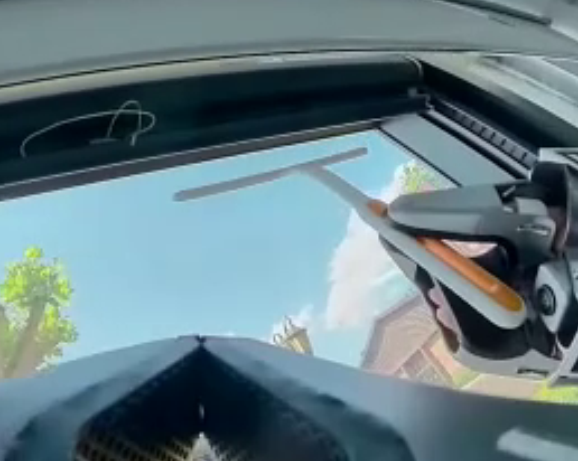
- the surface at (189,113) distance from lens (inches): 10.5
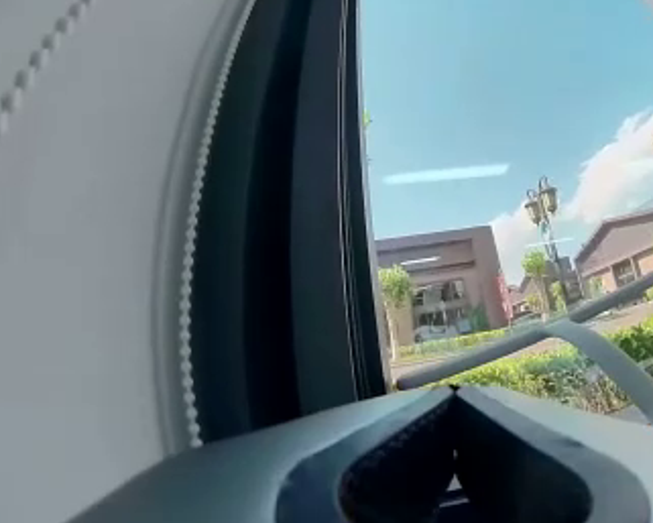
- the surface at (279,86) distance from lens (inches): 8.0
